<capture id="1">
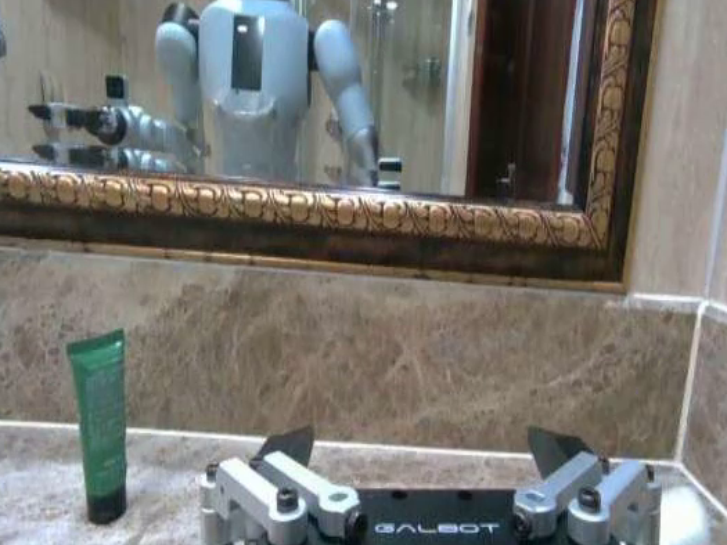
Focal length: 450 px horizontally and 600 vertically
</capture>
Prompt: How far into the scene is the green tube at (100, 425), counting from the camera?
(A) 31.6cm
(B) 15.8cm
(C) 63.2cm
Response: (A)

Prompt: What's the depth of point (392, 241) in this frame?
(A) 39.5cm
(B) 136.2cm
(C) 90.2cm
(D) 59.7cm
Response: (A)

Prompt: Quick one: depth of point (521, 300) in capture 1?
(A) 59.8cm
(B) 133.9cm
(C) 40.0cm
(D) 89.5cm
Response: (C)

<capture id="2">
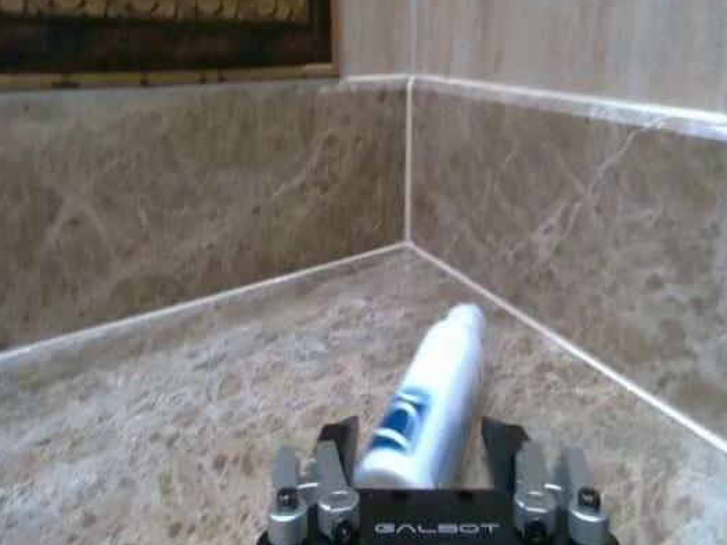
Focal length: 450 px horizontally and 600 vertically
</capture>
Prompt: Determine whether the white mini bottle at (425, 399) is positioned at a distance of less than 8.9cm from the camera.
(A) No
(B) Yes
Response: (A)

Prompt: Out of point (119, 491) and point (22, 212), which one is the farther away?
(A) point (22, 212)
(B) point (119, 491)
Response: (A)

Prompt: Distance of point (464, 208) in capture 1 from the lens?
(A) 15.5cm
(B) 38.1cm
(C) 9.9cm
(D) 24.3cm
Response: (B)

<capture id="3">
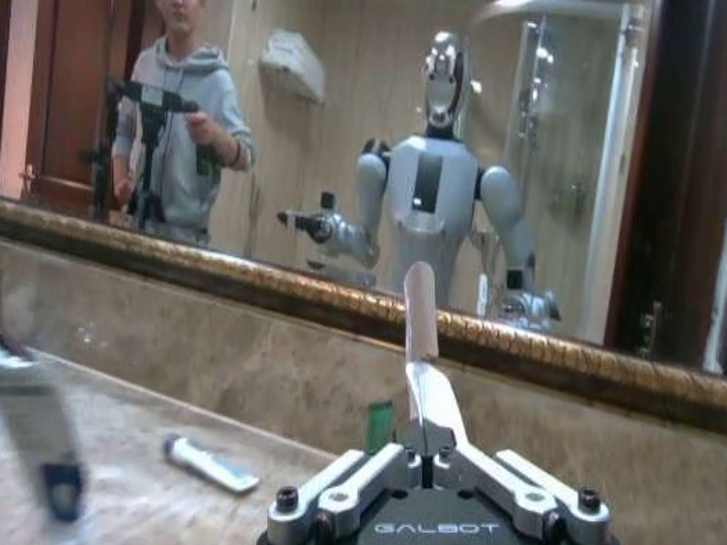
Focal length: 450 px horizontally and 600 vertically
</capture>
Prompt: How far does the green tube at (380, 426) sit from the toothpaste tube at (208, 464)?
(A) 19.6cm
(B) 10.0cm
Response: (A)

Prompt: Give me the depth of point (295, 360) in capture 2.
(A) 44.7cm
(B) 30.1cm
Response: (B)

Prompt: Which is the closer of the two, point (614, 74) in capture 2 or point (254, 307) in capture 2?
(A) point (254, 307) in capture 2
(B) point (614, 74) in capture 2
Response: (B)

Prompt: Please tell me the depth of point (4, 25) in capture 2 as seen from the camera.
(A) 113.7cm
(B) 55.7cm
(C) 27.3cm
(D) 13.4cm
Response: (C)

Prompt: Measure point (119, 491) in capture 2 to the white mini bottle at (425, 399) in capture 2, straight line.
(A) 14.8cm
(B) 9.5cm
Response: (A)

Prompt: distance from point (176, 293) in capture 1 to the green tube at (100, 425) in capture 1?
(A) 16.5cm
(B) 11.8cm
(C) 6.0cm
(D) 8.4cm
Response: (B)

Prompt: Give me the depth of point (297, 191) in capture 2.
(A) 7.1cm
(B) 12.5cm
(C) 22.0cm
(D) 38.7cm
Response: (D)

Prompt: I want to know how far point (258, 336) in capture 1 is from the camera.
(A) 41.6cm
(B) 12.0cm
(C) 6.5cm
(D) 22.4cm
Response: (A)

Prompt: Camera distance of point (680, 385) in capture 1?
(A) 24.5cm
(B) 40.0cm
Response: (B)

